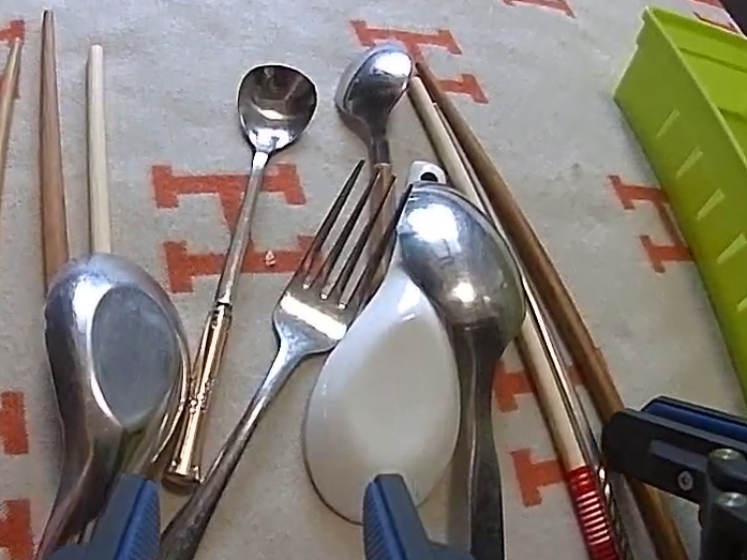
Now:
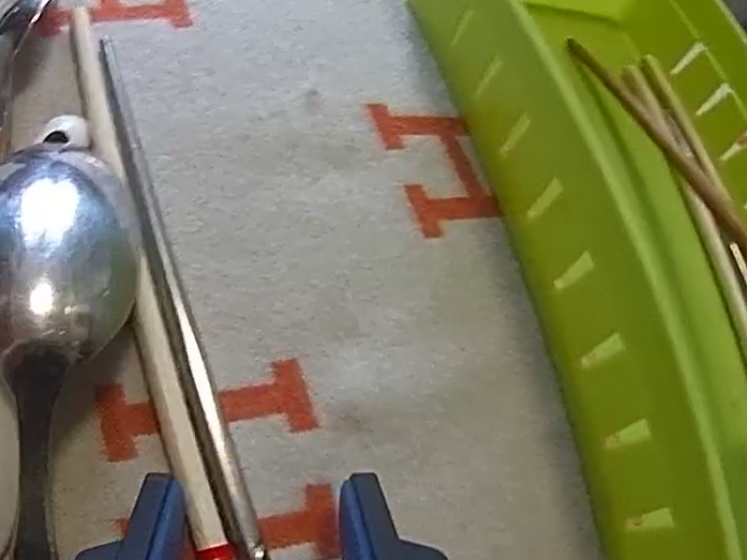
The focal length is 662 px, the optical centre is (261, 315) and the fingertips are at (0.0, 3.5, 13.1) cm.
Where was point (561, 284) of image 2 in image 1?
[742, 305]
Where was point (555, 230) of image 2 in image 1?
[736, 269]
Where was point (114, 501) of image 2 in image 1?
[508, 439]
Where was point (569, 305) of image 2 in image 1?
[744, 321]
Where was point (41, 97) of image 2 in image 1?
[398, 144]
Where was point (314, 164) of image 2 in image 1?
[586, 217]
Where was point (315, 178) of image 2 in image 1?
[589, 227]
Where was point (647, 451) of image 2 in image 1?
out of view
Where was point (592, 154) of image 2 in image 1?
out of view
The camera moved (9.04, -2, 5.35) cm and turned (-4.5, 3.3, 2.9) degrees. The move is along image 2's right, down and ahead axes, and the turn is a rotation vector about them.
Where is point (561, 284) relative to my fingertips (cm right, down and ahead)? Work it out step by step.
Same point in image 1: (742, 305)
Lens distortion: too large to triangulate
Estimated depth ≈ 15.1 cm
Right of the camera ≈ 7.4 cm
Down from the camera ≈ -0.8 cm
From the fingertips = (right, down, depth) - fingertips = (7.4, -0.8, 15.1) - (0.0, 3.5, 13.1) = (7.4, -4.3, 2.0) cm
Would the fingertips close on that exact spot? no
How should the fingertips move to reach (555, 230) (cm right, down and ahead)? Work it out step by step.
Same point in image 1: (736, 269)
Lens distortion: too large to triangulate
Estimated depth ≈ 14.9 cm
Right of the camera ≈ 7.2 cm
Down from the camera ≈ -2.1 cm
From the fingertips = (right, down, depth) - fingertips = (7.2, -2.1, 14.9) - (0.0, 3.5, 13.1) = (7.2, -5.6, 1.8) cm
Would the fingertips close on that exact spot? no
